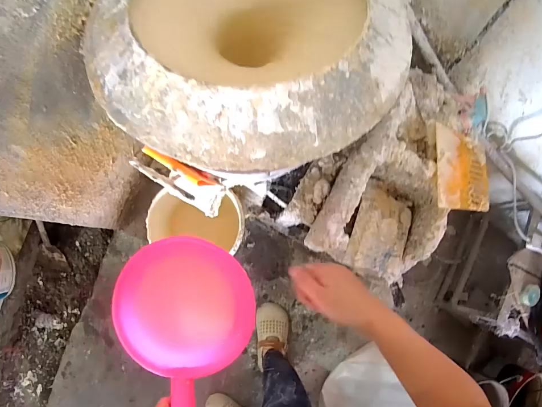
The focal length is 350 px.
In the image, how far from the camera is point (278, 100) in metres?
0.421

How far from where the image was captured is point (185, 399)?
38.3cm

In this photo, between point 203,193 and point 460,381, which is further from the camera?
point 203,193

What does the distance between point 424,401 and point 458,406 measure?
4.5 centimetres

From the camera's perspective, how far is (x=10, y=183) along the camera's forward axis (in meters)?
0.521

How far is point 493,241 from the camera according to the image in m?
1.071

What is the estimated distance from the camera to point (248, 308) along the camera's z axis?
0.443 metres

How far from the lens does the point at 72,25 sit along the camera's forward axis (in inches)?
18.87

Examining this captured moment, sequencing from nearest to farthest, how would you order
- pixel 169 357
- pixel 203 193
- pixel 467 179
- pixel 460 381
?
pixel 460 381, pixel 169 357, pixel 467 179, pixel 203 193

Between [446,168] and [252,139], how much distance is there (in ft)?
1.128

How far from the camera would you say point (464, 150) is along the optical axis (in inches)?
22.50

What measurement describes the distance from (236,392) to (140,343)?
33.43 inches

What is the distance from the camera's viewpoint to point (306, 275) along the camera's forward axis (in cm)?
42.1

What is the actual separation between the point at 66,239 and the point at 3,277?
298mm

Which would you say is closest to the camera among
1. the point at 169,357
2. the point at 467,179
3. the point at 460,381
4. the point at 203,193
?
the point at 460,381

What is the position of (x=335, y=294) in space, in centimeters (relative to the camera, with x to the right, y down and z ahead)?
(7.6, 10.5, 39.6)

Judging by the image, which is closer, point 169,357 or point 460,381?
point 460,381

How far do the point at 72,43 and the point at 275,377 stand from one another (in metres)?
0.942

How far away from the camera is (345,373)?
3.509ft

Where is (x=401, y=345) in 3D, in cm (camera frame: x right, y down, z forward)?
(15.3, 16.3, 36.6)

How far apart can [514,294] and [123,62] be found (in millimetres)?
1106

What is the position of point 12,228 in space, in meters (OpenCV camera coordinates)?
(-0.958, 0.063, 1.041)

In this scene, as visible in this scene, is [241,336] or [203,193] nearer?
[241,336]
